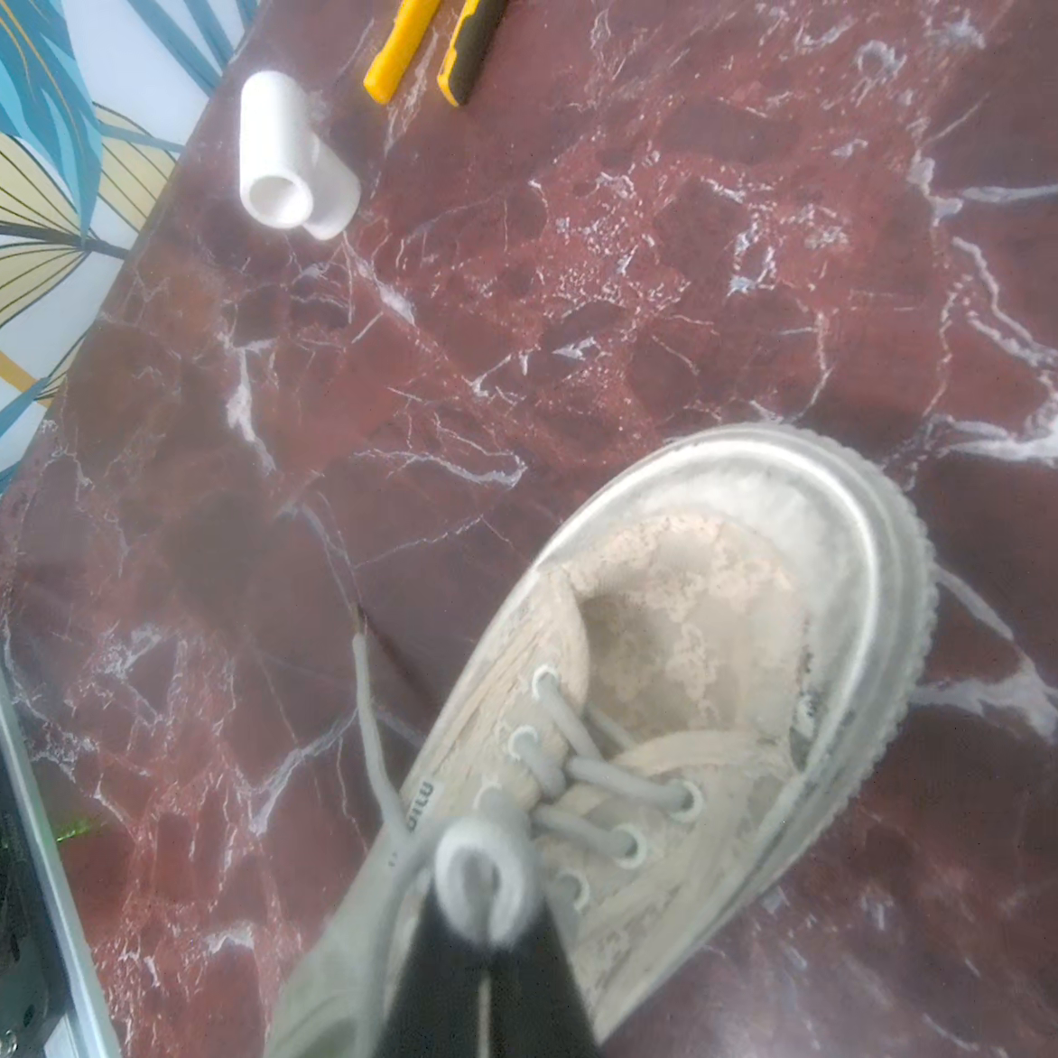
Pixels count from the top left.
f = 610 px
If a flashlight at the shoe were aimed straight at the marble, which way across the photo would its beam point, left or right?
right
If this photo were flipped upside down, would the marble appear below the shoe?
yes
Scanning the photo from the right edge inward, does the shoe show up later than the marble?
yes
